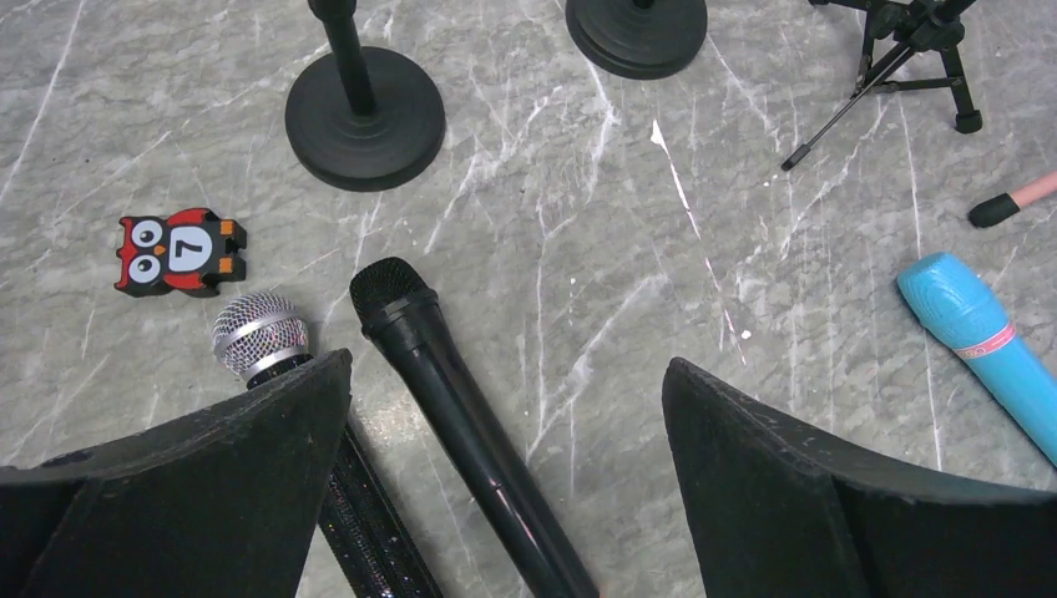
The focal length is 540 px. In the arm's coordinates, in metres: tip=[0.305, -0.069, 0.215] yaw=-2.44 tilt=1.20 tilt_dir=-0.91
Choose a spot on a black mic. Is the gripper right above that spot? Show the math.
Black mic: at (394, 299)
Spot straight below the gripper: (483, 421)
Gap right in the picture ≈ -0.054 m
Gap up in the picture ≈ 0.066 m
Picture right, in the arm's axes = (cos(yaw), sin(yaw)) = (cos(-2.44), sin(-2.44)) = (-0.764, -0.645)
Picture up, in the arm's axes = (-sin(yaw), cos(yaw)) = (0.645, -0.764)
Move = gap right · picture right + gap up · picture up = -0.054 · (-0.764, -0.645) + 0.066 · (0.645, -0.764) = (0.084, -0.016) m
Target = tip + move = (0.305, -0.069) + (0.084, -0.016) = (0.389, -0.085) m
Length of the move = √(0.084² + (-0.016)²) = 0.086 m
Lined up (within 0.02 m)? 0.086 ≥ 0.02, so no
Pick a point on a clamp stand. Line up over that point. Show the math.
Clamp stand: at (364, 106)
Spot straight below the gripper: (483, 421)
Gap right in the picture ≈ -0.087 m
Gap up in the picture ≈ 0.206 m
Picture right, in the arm's axes = (cos(yaw), sin(yaw)) = (cos(-2.44), sin(-2.44)) = (-0.764, -0.645)
Picture up, in the arm's axes = (-sin(yaw), cos(yaw)) = (0.645, -0.764)
Move = gap right · picture right + gap up · picture up = -0.087 · (-0.764, -0.645) + 0.206 · (0.645, -0.764) = (0.199, -0.101) m
Target = tip + move = (0.305, -0.069) + (0.199, -0.101) = (0.504, -0.170) m
Length of the move = √(0.199² + (-0.101)²) = 0.223 m
Lined up already (within 0.02 m)? 0.223 ≥ 0.02, so no
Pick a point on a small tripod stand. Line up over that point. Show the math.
Small tripod stand: at (923, 25)
Spot straight below the gripper: (483, 421)
Gap right in the picture ≈ 0.285 m
Gap up in the picture ≈ 0.261 m
Picture right, in the arm's axes = (cos(yaw), sin(yaw)) = (cos(-2.44), sin(-2.44)) = (-0.764, -0.645)
Picture up, in the arm's axes = (-sin(yaw), cos(yaw)) = (0.645, -0.764)
Move = gap right · picture right + gap up · picture up = 0.285 · (-0.764, -0.645) + 0.261 · (0.645, -0.764) = (-0.049, -0.383) m
Target = tip + move = (0.305, -0.069) + (-0.049, -0.383) = (0.256, -0.452) m
Length of the move = √((-0.049)² + (-0.383)²) = 0.386 m
Lined up already (within 0.02 m)? 0.386 ≥ 0.02, so no
